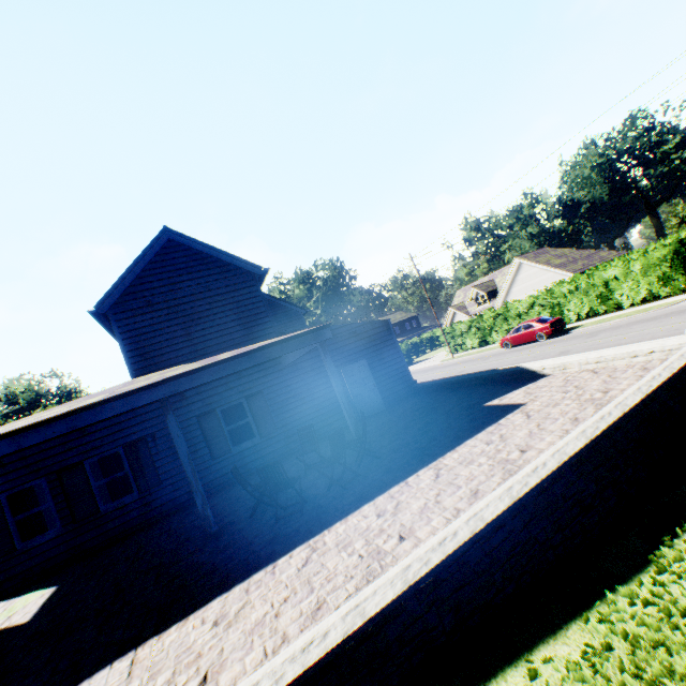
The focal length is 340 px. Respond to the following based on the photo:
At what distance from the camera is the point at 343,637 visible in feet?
9.30

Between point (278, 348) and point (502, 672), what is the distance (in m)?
6.67

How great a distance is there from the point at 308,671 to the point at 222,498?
27.6ft

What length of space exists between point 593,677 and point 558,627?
1.96 feet

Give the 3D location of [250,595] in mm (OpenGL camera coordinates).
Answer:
(-1222, -3326, -4520)

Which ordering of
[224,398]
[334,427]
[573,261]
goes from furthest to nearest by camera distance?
[573,261]
[334,427]
[224,398]

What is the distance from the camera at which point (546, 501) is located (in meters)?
3.98

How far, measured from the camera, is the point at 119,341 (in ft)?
37.5

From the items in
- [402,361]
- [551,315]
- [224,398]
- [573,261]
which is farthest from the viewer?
[573,261]

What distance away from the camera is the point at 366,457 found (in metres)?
8.55

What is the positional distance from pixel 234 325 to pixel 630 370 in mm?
11746

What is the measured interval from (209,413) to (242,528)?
18.9 ft

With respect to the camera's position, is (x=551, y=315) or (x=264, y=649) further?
(x=551, y=315)

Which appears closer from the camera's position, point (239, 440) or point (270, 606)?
point (270, 606)

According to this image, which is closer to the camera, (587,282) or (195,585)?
(195,585)

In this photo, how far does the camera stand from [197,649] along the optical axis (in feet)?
12.7

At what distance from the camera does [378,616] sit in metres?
2.97

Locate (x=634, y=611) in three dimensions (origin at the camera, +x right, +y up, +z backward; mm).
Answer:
(2502, -2309, -2949)

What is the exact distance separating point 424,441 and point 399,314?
7193 centimetres

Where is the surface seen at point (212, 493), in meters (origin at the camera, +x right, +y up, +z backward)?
(-4.31, -4.98, -11.35)

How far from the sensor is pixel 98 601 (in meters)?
6.29

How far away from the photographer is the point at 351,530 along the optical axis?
518 cm

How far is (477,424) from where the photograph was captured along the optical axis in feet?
24.9
